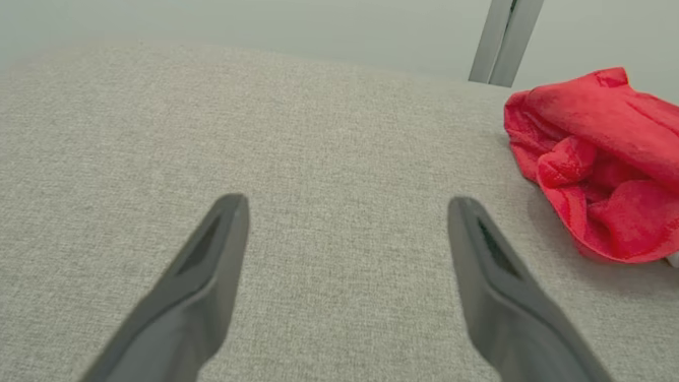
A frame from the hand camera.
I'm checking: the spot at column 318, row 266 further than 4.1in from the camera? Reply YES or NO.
YES
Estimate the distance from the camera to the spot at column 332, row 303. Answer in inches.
9.3in
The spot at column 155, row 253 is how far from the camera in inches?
9.7in
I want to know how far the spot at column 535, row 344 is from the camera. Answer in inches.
2.8in
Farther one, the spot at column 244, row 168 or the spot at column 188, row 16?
the spot at column 188, row 16
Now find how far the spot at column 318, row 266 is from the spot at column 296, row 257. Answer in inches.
0.5in
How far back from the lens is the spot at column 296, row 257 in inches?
10.0in
